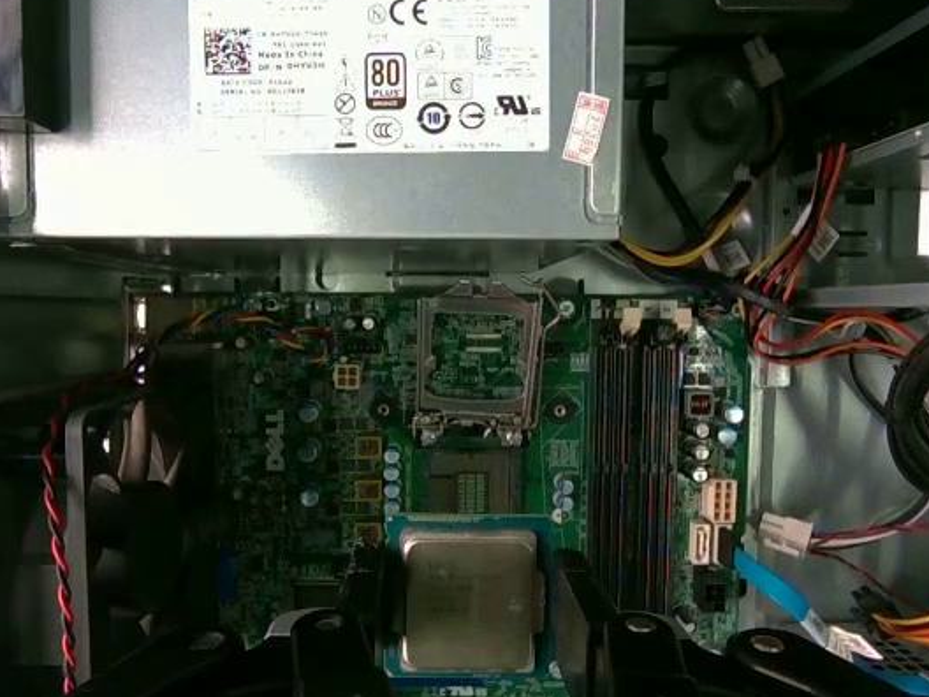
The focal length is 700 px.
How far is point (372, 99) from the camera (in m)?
0.151
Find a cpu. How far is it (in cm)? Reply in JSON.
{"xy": [467, 601], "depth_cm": 15.6}
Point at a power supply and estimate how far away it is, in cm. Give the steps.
Position in the image: (324, 76)
Opposite edges: (70, 74), (619, 79)
Size in pixels = sqrt((619 - 70)^2 + (79 - 74)^2) = 549 px
Actual size: about 11.9 cm
Distance from the camera = focal length * actual size / size in pixels = 700 * 11.9 / 549 = 15.2 cm
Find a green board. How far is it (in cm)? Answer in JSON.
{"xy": [307, 447], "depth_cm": 29.1}
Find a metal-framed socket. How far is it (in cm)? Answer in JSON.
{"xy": [479, 359], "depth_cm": 29.6}
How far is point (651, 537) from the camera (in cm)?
29.7
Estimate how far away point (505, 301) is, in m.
0.294
